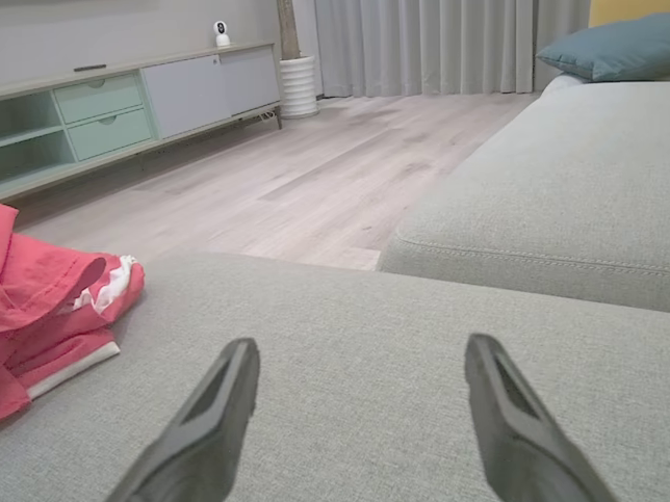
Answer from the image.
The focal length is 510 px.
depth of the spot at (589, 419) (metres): 0.270
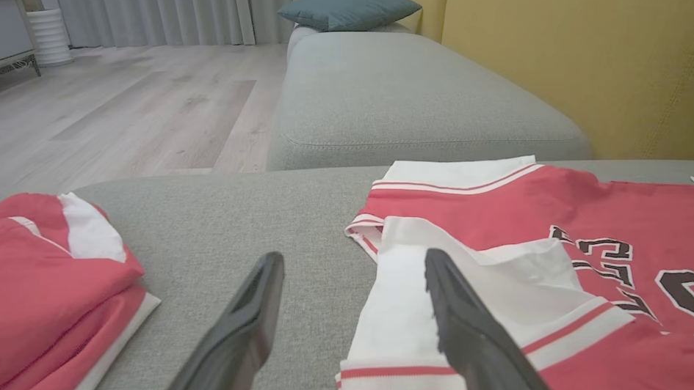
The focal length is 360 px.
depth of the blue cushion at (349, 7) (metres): 1.555
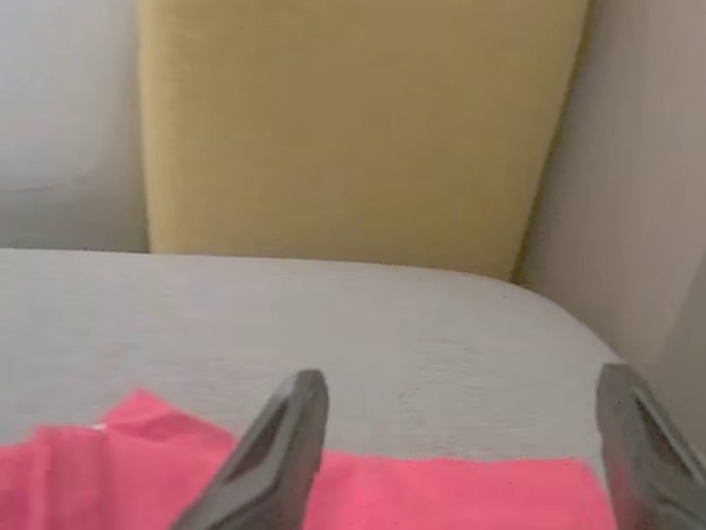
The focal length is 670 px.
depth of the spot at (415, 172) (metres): 0.516
